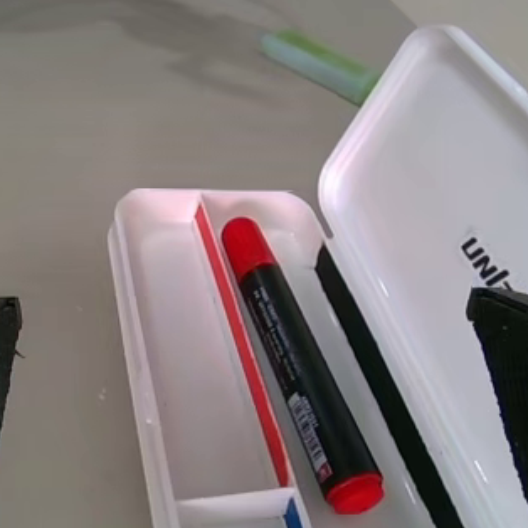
Prompt: Grasp planning: width of the red marker? [mm]
Response: ~16 mm

